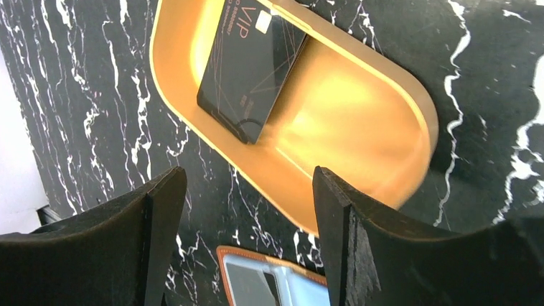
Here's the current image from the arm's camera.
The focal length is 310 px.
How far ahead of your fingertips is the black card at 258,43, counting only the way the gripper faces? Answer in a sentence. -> The forward distance from the fingertips along the gripper's axis to the black card at 258,43 is 0.080m.
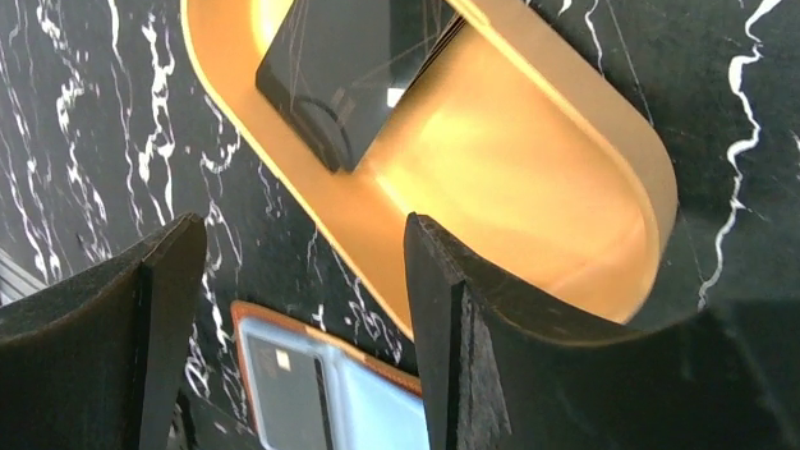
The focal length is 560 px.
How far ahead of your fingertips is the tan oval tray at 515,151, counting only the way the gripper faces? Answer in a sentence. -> The forward distance from the fingertips along the gripper's axis to the tan oval tray at 515,151 is 0.044m.
